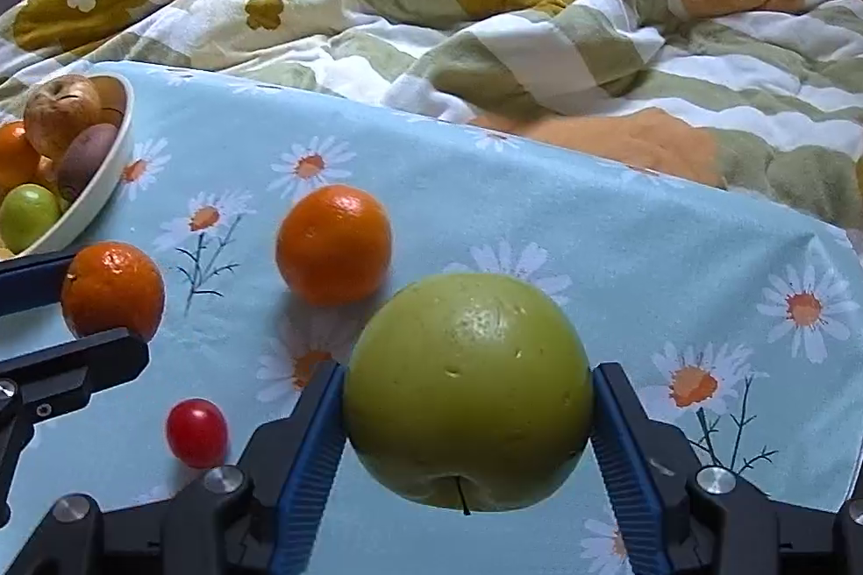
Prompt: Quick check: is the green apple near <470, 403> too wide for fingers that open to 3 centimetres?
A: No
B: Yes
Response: B

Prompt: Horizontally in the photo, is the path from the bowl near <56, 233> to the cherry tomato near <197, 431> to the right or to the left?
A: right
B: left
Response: A

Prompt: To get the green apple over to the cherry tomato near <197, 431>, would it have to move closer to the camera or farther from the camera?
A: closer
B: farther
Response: B

